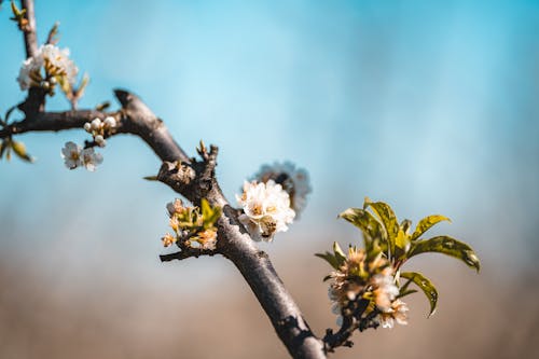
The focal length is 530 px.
true width of the green leaf at <446, 249> (millimetres) = 7
true width of the white blossom at <265, 209> (millimetres) = 23
